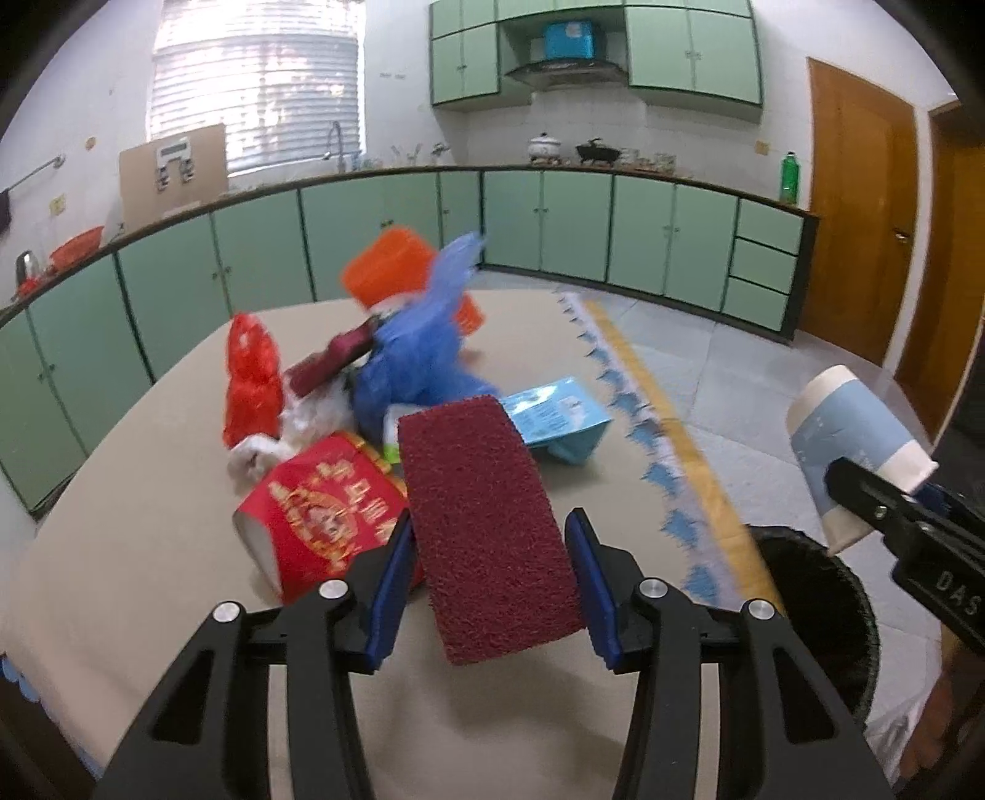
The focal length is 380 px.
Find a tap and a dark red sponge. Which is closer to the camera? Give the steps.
Tap: pixel (333, 128), depth ≈ 157.1 cm
Dark red sponge: pixel (494, 557), depth ≈ 10.1 cm
Compare the depths: 10.1 < 157.1
Closer to the camera: dark red sponge
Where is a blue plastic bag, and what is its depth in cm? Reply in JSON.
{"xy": [412, 365], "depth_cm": 20.0}
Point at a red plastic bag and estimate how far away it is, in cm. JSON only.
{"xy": [254, 396], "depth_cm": 19.9}
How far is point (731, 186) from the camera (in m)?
1.686
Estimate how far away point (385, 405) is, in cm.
20.6
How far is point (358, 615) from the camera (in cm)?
7.0
